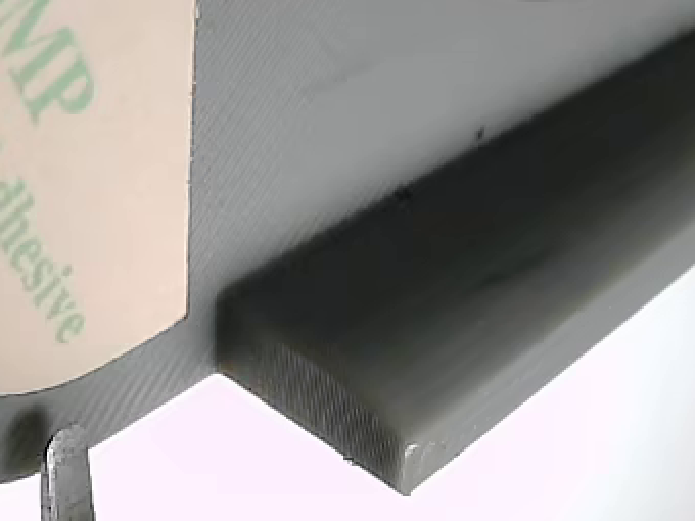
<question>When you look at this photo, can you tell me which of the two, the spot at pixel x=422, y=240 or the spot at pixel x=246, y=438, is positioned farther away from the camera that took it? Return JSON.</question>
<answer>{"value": "spot at pixel x=246, y=438"}</answer>
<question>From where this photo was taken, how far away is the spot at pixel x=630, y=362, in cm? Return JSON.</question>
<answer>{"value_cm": 35.8}</answer>
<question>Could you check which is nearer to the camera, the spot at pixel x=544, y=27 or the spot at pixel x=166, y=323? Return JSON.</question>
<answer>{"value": "spot at pixel x=166, y=323"}</answer>
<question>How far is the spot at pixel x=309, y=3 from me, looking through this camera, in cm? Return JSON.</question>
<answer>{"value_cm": 11.0}</answer>
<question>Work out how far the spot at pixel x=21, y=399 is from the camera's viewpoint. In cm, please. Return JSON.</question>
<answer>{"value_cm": 10.3}</answer>
